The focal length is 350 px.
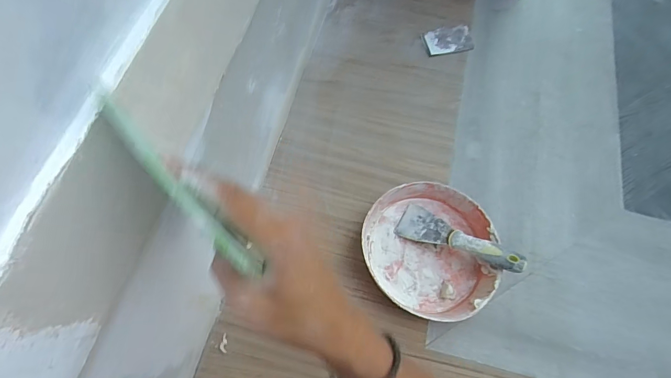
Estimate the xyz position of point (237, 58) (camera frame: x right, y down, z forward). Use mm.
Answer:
(-107, -143, 383)

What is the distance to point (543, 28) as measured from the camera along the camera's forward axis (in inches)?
29.73

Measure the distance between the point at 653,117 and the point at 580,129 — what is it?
0.511 ft

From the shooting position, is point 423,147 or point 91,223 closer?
point 91,223

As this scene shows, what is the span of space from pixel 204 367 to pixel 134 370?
18.6 cm

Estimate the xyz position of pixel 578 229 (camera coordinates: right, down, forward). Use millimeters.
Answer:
(413, 69, 596)

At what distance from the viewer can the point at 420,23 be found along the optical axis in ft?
2.467

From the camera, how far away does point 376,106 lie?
0.676 metres

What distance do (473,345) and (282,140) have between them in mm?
456

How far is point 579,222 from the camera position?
60.0 cm

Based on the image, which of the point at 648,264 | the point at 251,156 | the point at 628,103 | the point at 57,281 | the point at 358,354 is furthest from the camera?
the point at 628,103

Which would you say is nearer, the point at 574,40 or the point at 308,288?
the point at 308,288

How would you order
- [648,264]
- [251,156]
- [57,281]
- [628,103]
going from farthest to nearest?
[628,103] → [648,264] → [251,156] → [57,281]

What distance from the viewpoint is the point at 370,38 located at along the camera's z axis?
0.741 m

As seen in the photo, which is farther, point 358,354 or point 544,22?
point 544,22

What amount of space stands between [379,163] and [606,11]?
66.0 cm

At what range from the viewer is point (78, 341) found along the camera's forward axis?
229mm

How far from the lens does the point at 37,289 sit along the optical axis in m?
0.187

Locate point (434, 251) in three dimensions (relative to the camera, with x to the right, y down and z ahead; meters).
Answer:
(0.161, 0.102, 0.574)

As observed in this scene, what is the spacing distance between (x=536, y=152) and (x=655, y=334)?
0.341 m

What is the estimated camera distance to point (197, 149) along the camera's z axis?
0.341 meters

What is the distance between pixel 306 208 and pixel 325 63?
0.312 m

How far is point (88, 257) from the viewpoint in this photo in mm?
220
